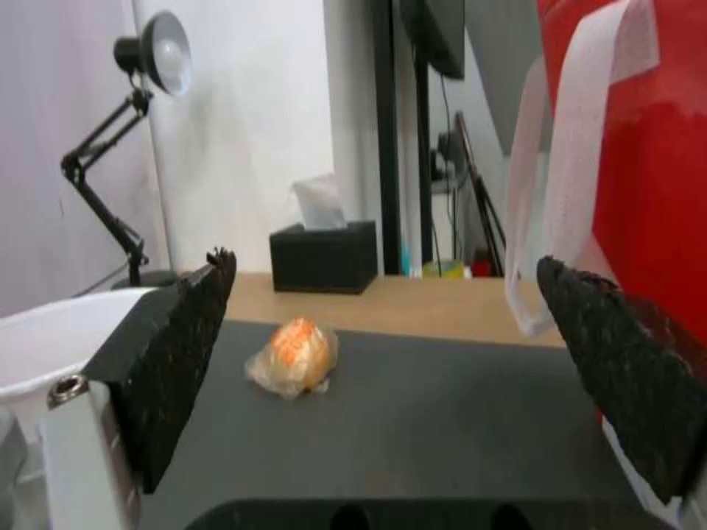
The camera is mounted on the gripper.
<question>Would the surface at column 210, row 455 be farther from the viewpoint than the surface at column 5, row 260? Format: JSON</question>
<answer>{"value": false}</answer>
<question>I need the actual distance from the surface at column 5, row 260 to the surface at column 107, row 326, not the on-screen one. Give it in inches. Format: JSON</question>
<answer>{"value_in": 31.8}</answer>
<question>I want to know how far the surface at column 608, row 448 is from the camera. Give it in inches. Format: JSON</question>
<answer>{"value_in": 12.2}</answer>
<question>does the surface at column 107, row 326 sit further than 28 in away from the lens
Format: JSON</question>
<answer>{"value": false}</answer>
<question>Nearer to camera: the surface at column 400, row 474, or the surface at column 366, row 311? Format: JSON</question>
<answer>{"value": "surface at column 400, row 474"}</answer>
